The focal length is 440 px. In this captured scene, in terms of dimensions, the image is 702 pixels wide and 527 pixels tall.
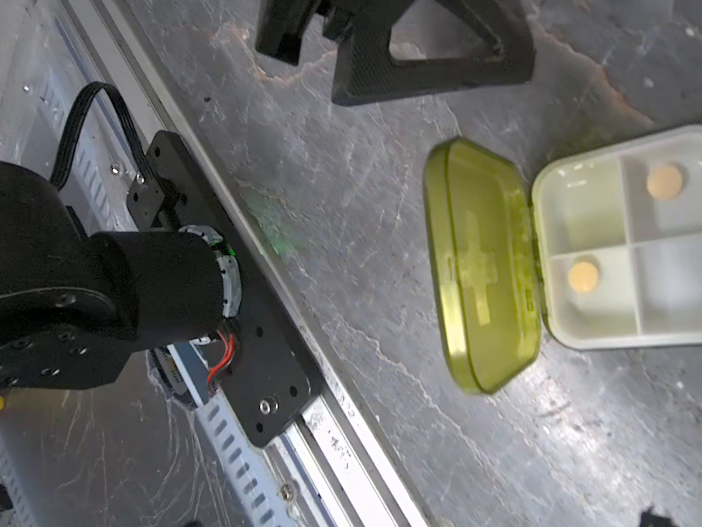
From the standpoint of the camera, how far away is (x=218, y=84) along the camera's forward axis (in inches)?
11.99

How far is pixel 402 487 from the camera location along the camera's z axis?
0.230 m

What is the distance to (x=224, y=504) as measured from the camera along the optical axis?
1.060 ft

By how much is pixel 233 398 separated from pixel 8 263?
13.7cm

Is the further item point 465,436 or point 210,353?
point 210,353

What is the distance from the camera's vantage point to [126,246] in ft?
0.839

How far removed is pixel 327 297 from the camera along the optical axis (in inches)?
10.08

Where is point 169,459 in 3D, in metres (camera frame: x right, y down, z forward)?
(-0.134, 0.141, 0.362)

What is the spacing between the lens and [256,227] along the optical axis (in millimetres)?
291

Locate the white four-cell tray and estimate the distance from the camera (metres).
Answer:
[689,285], 0.139 metres

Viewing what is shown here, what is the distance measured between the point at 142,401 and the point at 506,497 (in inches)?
11.80

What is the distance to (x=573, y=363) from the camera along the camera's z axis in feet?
0.553

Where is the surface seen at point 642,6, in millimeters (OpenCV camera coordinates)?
(107, -88, 149)

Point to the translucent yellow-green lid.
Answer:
[477, 266]

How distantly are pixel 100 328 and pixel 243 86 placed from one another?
0.490 feet

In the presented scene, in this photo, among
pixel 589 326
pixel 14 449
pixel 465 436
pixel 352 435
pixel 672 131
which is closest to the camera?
pixel 672 131

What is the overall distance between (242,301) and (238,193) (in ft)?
0.211

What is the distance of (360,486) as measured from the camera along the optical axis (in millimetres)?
248

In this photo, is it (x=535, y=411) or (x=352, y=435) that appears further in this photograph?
(x=352, y=435)
